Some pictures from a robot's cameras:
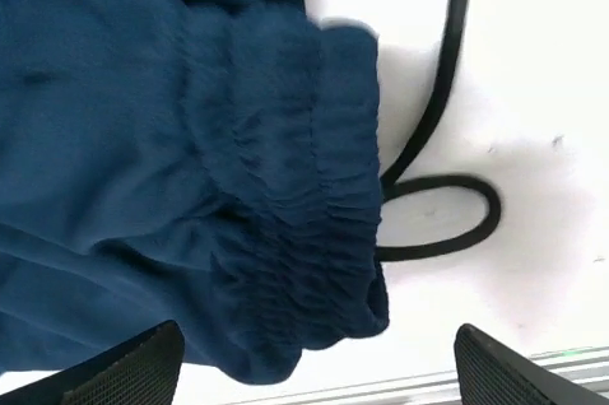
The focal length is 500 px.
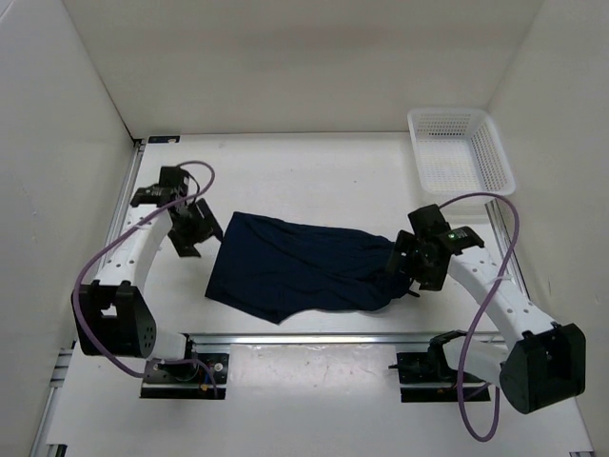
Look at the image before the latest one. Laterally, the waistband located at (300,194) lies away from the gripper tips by 0.5 cm to the left.
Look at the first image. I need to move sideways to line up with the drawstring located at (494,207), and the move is 6.8 cm to the right.
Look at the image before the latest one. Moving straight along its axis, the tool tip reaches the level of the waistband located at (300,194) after 2.5 cm.
